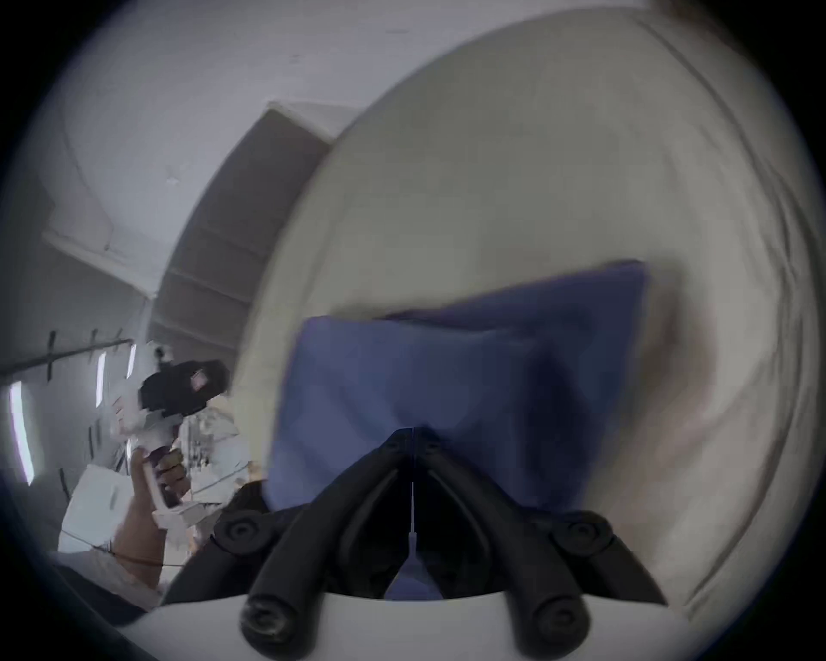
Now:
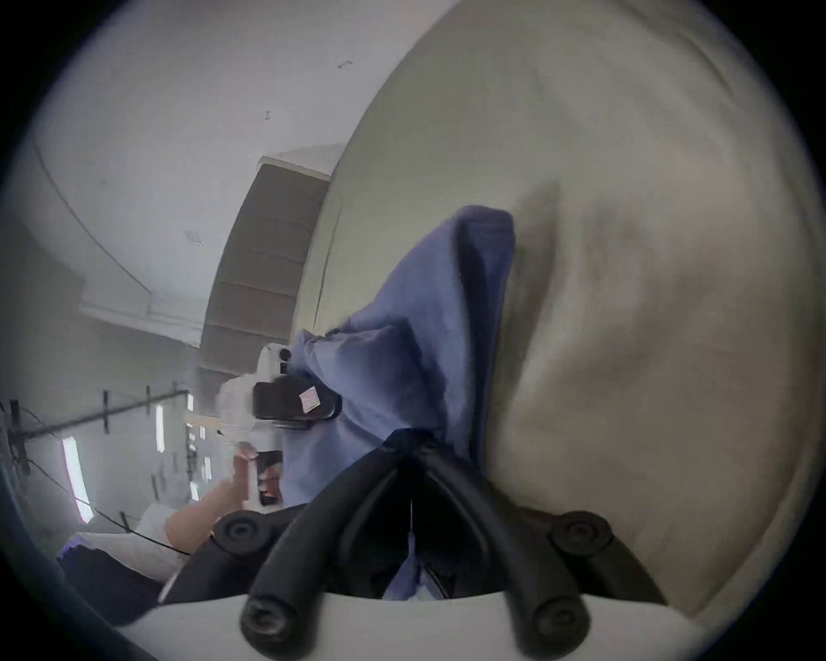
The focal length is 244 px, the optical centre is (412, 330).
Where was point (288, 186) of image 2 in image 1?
[287, 139]
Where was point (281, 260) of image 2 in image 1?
[259, 216]
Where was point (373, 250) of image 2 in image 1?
[423, 240]
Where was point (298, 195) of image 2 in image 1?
[294, 151]
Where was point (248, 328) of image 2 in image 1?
[209, 283]
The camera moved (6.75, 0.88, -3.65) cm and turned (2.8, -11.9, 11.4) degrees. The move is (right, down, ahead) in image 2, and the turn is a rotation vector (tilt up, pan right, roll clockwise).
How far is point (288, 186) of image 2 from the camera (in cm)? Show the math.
Match in image 1: (287, 139)
Lens distortion: too large to triangulate
Estimated depth ≈ 90.0 cm
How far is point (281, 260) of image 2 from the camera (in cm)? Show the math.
Match in image 1: (259, 216)
Lens distortion: too large to triangulate
Estimated depth ≈ 86.6 cm
